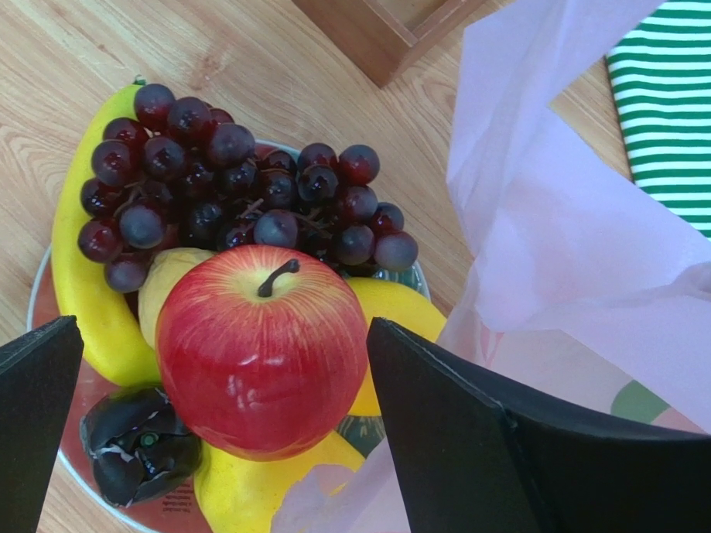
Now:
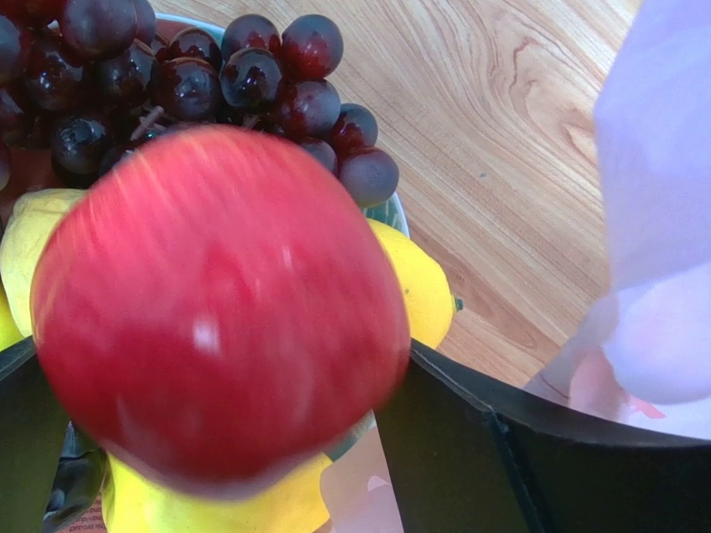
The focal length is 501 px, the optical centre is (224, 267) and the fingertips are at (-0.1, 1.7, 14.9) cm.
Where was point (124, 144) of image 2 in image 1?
[233, 221]
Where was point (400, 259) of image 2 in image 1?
[418, 314]
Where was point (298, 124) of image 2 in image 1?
[348, 214]
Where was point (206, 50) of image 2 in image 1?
[287, 164]
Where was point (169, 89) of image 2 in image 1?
[264, 188]
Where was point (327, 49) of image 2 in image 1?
[369, 167]
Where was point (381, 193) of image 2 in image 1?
[405, 261]
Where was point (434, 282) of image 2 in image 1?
[435, 326]
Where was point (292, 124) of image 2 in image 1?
[344, 213]
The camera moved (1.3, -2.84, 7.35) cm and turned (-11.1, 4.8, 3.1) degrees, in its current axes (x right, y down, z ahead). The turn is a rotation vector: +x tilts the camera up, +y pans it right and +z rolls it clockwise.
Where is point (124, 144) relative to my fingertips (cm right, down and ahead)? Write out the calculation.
In image 1: (233, 221)
Lens distortion: small
Corrected for the turn = (233, 221) rotated by (11.1, -4.8, -3.1) degrees = (185, 121)
Parallax in x = 185 - 124 = 61 px
Pixels from centre = 185 - 224 = -39 px
Depth = (focal length × move right - pixels from centre × move ahead) / parallax = (501 × 1.3 - (-39) × 7.35) / 61 = (651.3 - (-286.65)) / 61 = 937.95 / 61 = 15.4 cm
Right of the camera = (x - centre x) × depth / focal length = (124 - 224) × 15.4 / 501 = -3.1 cm
Down from the camera = (y - centre y) × depth / focal length = (144 - 267) × 15.4 / 501 = -3.8 cm
Offset = (right, down, depth) - fingertips = (-3.1, -3.8, 15.4) - (-0.1, 1.7, 14.9) = (-3.0, -5.5, 0.5) cm
Would the fingertips close on that exact spot? no
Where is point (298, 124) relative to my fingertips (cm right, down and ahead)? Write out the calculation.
In image 1: (348, 214)
Lens distortion: small, but there's too little parallax to triangulate reliably
Depth by eye ≈ 15.9 cm
Right of the camera = (x - centre x) × depth / focal length = (298 - 224) × 15.9 / 501 = 2.3 cm
Down from the camera = (y - centre y) × depth / focal length = (124 - 267) × 15.9 / 501 = -4.5 cm
Offset = (right, down, depth) - fingertips = (2.3, -4.5, 15.9) - (-0.1, 1.7, 14.9) = (2.4, -6.2, 1.0) cm
Would the fingertips close on that exact spot? no
